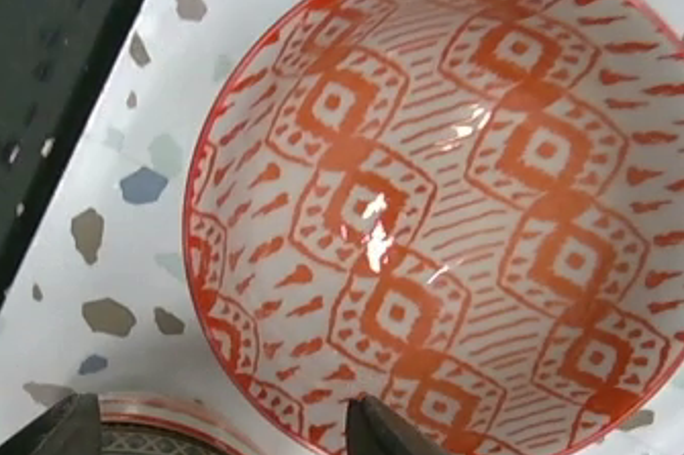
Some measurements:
how much to nudge the hand left or right for the red-patterned bowl seen at [458, 211]
Right 2.5 inches.

How much more must the gripper move forward for its fingers to be level with the red-patterned bowl seen at [458, 211]?
Approx. 3.1 inches.

